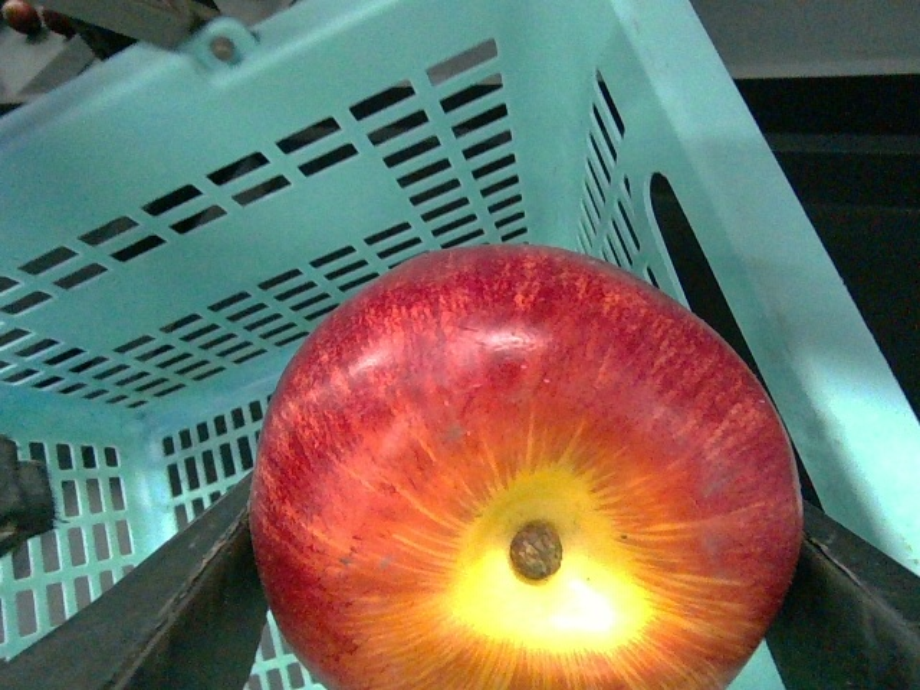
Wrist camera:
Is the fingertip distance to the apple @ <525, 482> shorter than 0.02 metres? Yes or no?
no
